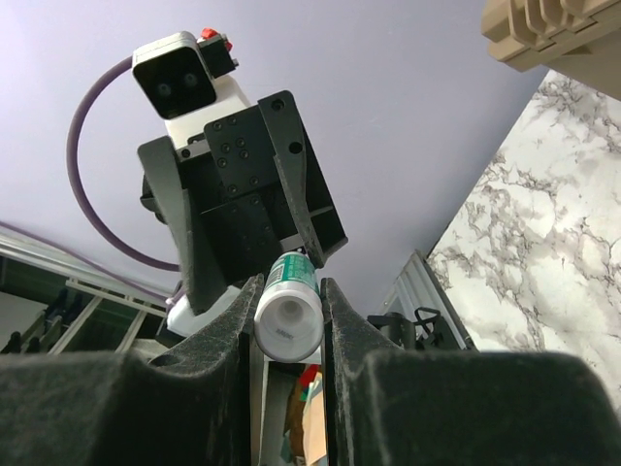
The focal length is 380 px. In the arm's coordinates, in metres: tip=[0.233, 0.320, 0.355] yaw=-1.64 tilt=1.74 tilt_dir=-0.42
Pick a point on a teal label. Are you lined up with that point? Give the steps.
Teal label: pixel (294, 267)
Going straight down, the gripper lands: right of the picture
Gap right in the picture ≈ 0.014 m (as if seen from straight overhead; perspective puts the point's pixel left of the landing spot)
Gap up in the picture ≈ -0.012 m
Picture right, in the arm's axes = (cos(yaw), sin(yaw)) = (cos(-1.64), sin(-1.64)) = (-0.069, -0.998)
Picture up, in the arm's axes = (-sin(yaw), cos(yaw)) = (0.998, -0.069)
Move = gap right × picture right + gap up × picture up = 0.014 × (-0.069, -0.998) + (-0.012) × (0.998, -0.069) = (-0.013, -0.013) m
Goal = tip + move = (0.233, 0.320) + (-0.013, -0.013) = (0.220, 0.307) m
Distance to move = √((-0.013)² + (-0.013)²) = 0.018 m
Lined up (within 0.02 m)? 0.018 < 0.02, so yes
